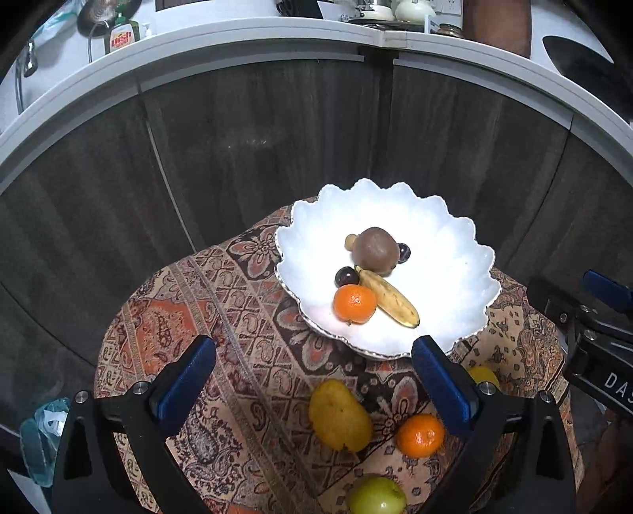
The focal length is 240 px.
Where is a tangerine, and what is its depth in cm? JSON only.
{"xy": [354, 303], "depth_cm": 24.6}
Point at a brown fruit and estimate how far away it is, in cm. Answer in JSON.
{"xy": [376, 251], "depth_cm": 29.2}
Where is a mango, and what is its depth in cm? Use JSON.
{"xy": [339, 415], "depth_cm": 18.4}
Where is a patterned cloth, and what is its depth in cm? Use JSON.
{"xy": [222, 316], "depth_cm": 28.6}
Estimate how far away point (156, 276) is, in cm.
32.9
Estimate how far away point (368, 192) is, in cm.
36.4
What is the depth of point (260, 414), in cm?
21.1
